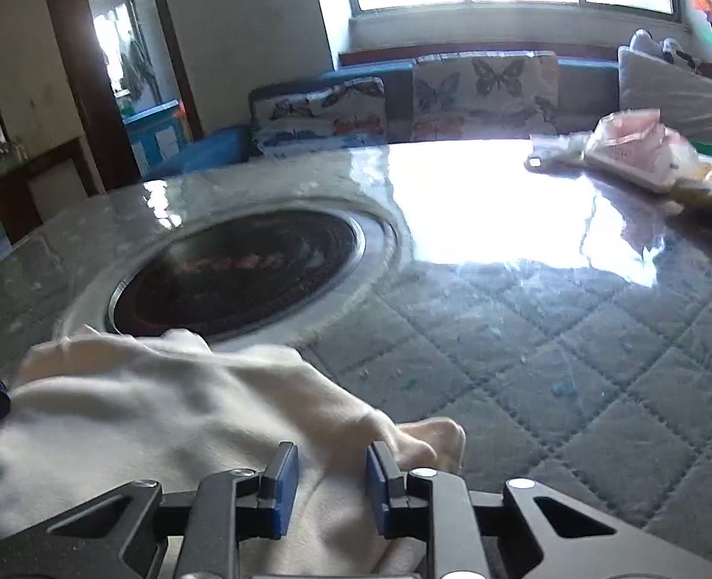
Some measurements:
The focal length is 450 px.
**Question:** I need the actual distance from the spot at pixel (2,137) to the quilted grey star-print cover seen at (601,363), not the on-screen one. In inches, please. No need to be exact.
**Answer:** 152 inches

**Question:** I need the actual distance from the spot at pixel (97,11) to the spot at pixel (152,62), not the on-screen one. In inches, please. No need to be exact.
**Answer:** 32 inches

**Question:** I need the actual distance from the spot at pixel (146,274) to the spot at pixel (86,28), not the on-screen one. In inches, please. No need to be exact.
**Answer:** 111 inches

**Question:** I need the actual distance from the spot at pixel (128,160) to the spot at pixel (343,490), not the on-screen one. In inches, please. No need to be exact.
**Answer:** 121 inches

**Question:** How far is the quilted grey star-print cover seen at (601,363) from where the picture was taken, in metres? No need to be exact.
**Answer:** 0.21 metres

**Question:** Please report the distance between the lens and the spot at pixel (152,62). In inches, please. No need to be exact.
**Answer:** 142 inches

